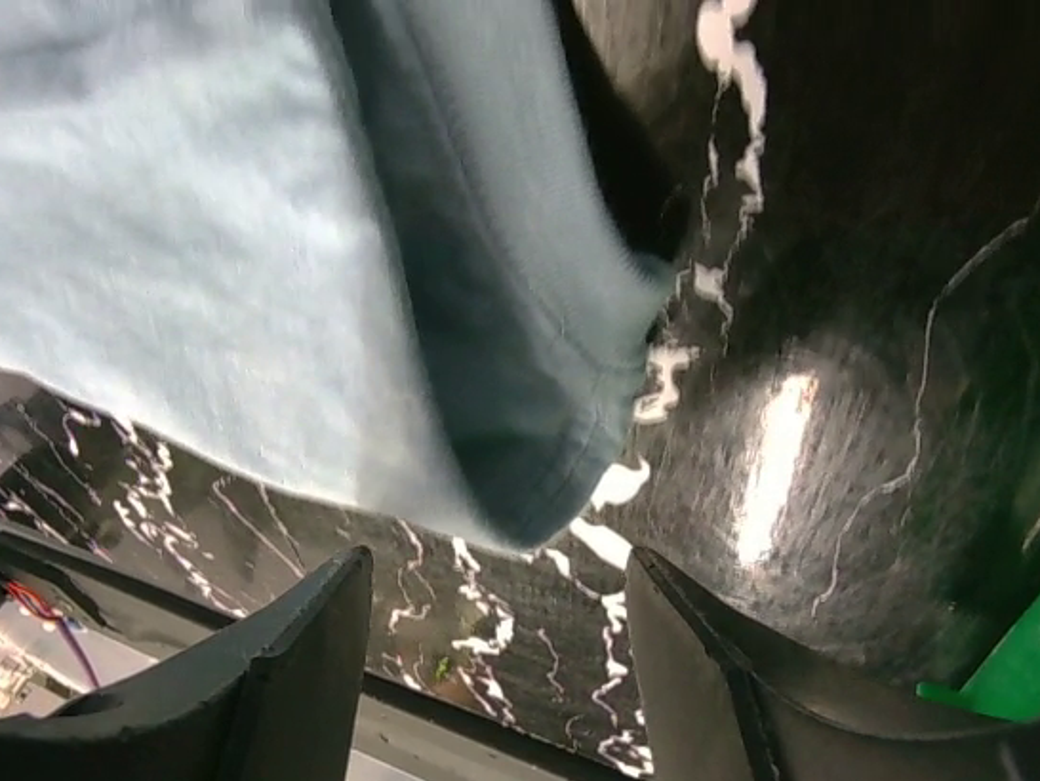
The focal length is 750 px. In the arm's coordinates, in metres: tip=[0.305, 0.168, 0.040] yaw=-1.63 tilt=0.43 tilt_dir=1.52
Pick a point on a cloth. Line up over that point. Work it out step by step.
Cloth: at (216, 252)
Where the gripper would land: (507, 540)
Offset right in the image ≈ -0.058 m
Offset up in the image ≈ 0.051 m
Image right, in the arm's axes = (cos(yaw), sin(yaw)) = (cos(-1.63), sin(-1.63)) = (-0.059, -0.998)
Image up, in the arm's axes = (-sin(yaw), cos(yaw)) = (0.998, -0.059)
Move = offset right × image right + offset up × image up = -0.058 × (-0.059, -0.998) + 0.051 × (0.998, -0.059) = (0.054, 0.055) m
Goal = tip + move = (0.305, 0.168) + (0.054, 0.055) = (0.359, 0.223) m
Length of the move = √(0.054² + 0.055²) = 0.077 m
Lined up to begin with (within 0.02 m)? 0.077 ≥ 0.02, so no
